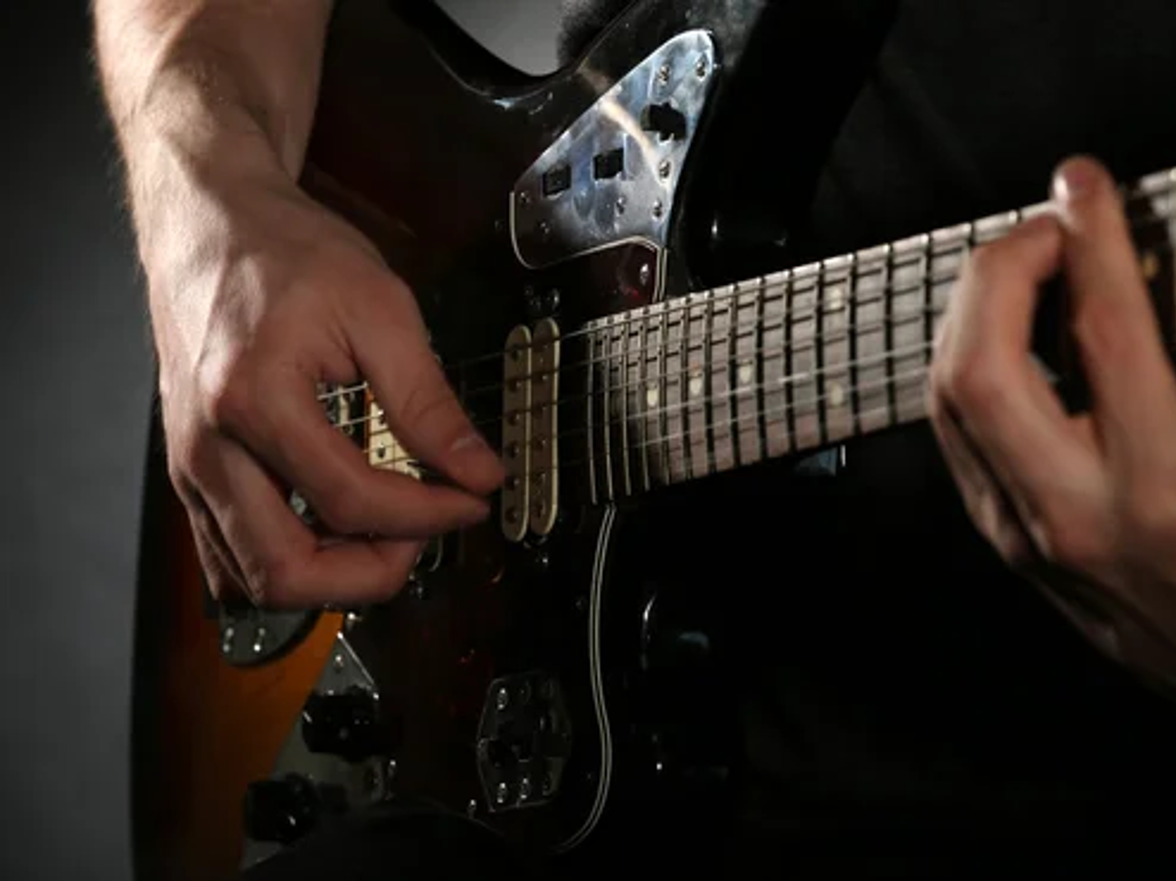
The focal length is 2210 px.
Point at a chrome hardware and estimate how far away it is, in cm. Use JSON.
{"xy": [617, 160], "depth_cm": 85.6}
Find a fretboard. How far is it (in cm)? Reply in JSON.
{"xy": [901, 298], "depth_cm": 68.8}
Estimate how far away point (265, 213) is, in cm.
86.3
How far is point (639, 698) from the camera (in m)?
0.824
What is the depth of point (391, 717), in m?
0.930
